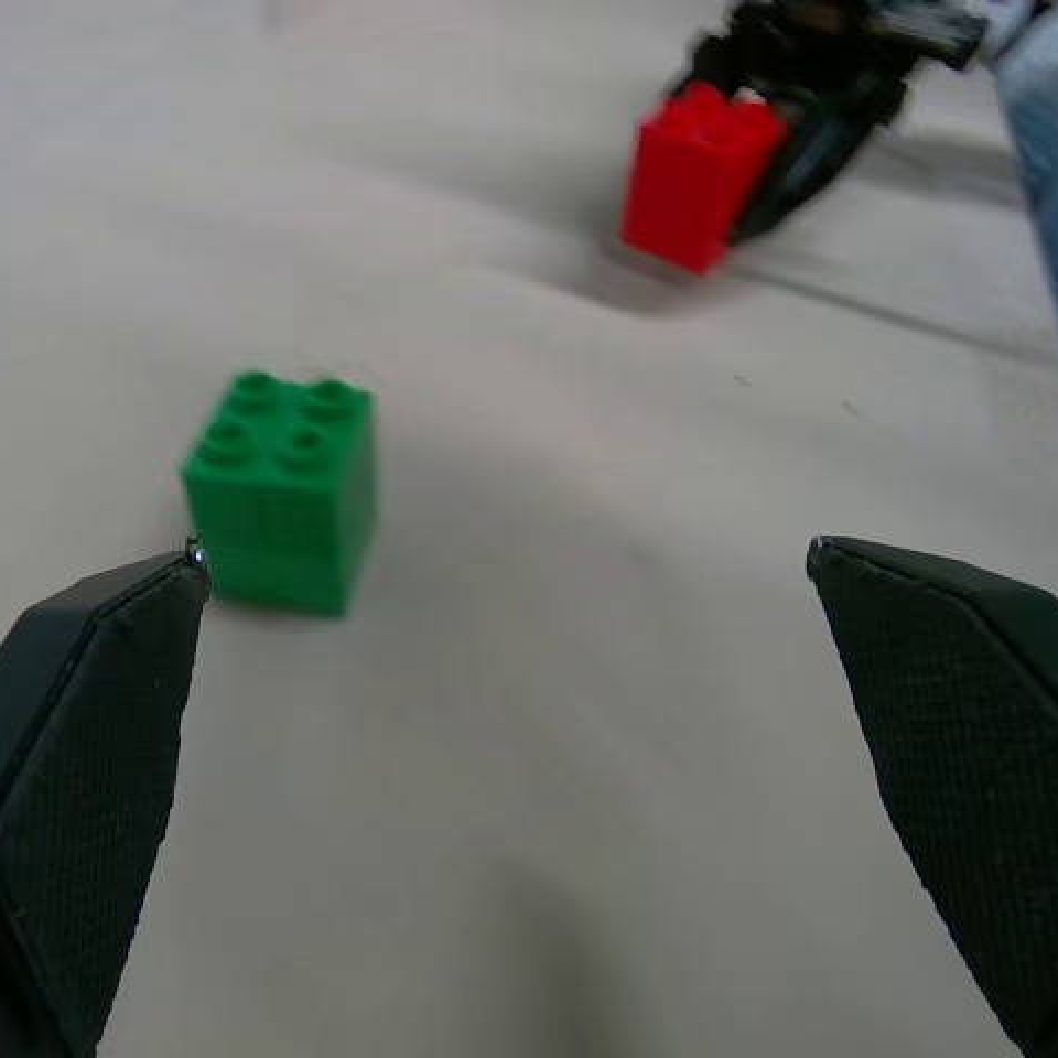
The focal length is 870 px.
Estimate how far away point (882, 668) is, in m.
0.09
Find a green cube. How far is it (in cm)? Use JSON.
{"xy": [283, 492], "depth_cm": 15.7}
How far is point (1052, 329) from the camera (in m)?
0.27
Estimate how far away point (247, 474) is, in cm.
15.7
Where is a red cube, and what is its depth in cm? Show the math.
Position in the image: (699, 179)
Endpoints: (636, 141), (747, 199)
Size in the image = sqrt((747 - 636)^2 + (199 - 141)^2) = 125 px
Real size: about 3.6 cm
Depth = focal length * real size / size in the image = 870 * 3.6 / 125 = 25.1 cm
